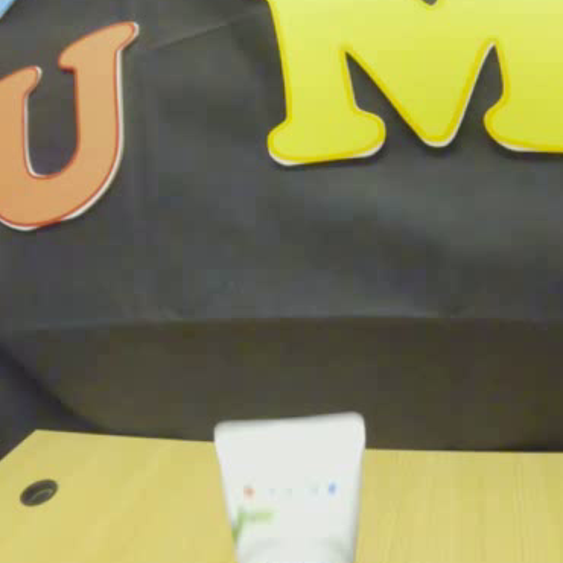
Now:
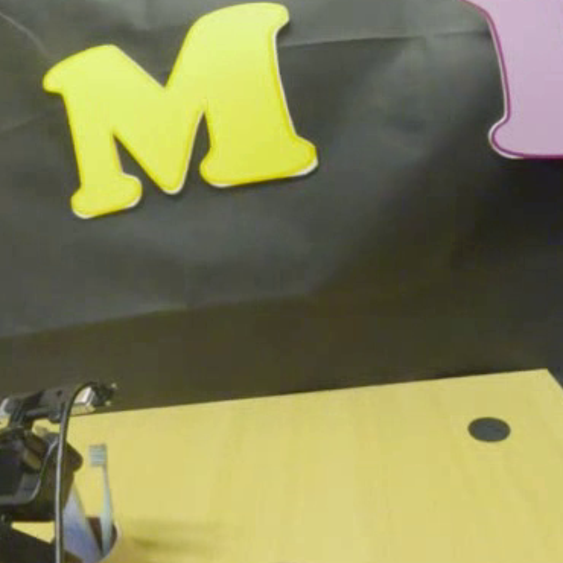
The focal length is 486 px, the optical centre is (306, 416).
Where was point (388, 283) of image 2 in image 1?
out of view
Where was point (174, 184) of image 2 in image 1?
[440, 134]
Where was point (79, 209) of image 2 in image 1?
[280, 151]
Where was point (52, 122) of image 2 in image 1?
[245, 32]
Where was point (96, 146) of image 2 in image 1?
[317, 66]
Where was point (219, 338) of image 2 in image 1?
[478, 367]
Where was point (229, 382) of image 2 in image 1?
[472, 429]
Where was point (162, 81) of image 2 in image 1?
out of view
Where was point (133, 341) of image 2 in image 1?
[345, 355]
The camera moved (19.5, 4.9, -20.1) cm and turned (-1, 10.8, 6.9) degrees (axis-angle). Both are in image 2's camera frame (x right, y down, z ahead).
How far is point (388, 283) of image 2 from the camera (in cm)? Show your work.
Match in image 1: out of view, so can't triangulate
Depth by eye ≈ 60.8 cm
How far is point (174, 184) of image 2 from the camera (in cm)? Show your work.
Match in image 1: (440, 134)
Lens distortion: too large to triangulate
Depth by eye ≈ 56.2 cm
